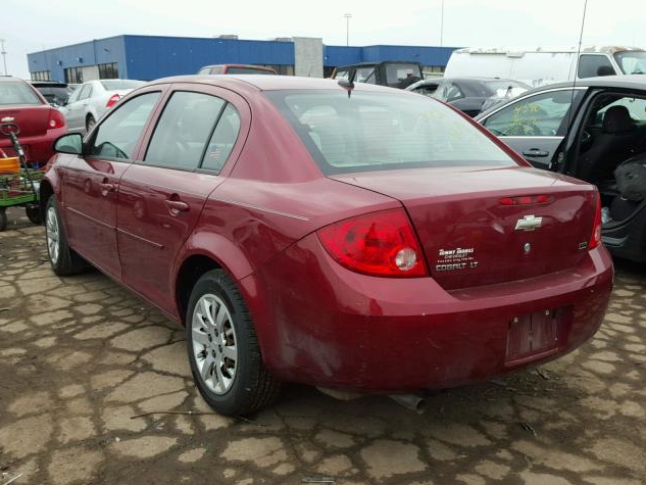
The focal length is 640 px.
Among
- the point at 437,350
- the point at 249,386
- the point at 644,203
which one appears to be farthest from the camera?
the point at 644,203

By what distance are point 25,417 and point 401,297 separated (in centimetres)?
193

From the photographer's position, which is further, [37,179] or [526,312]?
[37,179]

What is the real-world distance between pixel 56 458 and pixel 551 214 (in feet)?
7.48

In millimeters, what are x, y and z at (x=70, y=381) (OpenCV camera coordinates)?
(-1327, 730, 3351)

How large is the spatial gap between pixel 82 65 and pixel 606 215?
49.9m

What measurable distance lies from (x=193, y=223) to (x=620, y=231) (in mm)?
3428

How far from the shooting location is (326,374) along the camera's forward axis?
241 cm

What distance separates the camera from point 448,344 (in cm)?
233

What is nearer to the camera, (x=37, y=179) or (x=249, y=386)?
(x=249, y=386)

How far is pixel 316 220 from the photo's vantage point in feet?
7.76

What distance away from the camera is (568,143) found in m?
5.07

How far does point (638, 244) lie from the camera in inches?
187

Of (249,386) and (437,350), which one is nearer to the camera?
(437,350)

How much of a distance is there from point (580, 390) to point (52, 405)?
8.64 ft

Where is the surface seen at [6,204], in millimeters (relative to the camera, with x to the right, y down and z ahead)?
(-3365, -402, 6770)

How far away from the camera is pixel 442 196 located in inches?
94.7

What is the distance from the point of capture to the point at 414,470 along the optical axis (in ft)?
8.41

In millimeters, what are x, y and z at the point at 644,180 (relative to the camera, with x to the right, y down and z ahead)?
(2401, -465, 4759)

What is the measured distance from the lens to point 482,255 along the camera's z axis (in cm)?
243

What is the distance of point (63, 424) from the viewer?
2922 mm

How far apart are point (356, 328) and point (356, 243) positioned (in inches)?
12.0

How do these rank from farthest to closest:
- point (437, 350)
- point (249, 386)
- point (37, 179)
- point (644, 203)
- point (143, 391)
point (37, 179), point (644, 203), point (143, 391), point (249, 386), point (437, 350)
